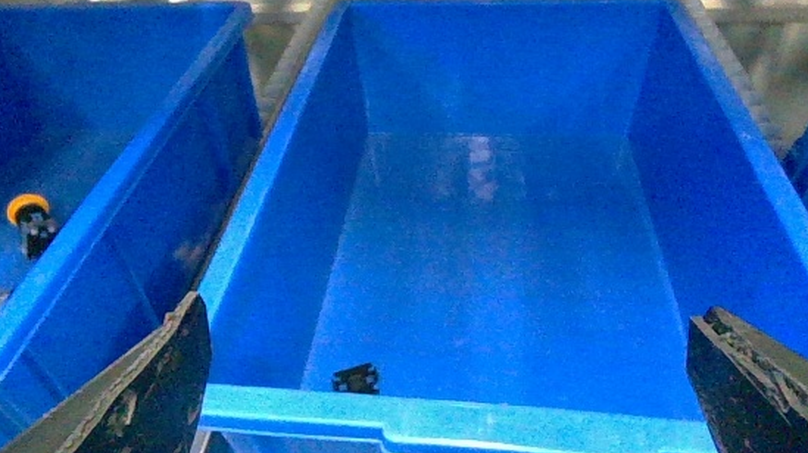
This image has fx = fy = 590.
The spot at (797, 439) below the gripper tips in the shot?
yes

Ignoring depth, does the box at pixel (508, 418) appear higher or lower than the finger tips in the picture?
lower

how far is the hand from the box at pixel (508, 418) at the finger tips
around 0.186 m

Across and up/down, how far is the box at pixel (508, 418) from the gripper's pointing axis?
0.042 m right and 0.149 m down

